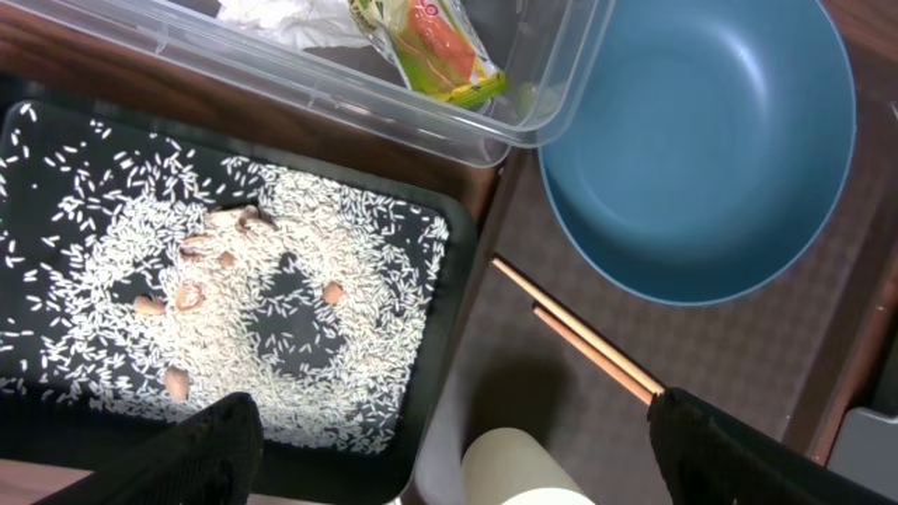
### Suppose the picture is shown in a mirror. Does the shallow black tray near <61, 435> then appear on the right?
Yes.

### If this photo were rotated 90 degrees counterclockwise, would the dark-blue bowl near <696, 163> end up nearer the top or bottom?
Top.

### Would you need to add to the shallow black tray near <61, 435>'s x-coordinate to reach the centre's x?
Yes.

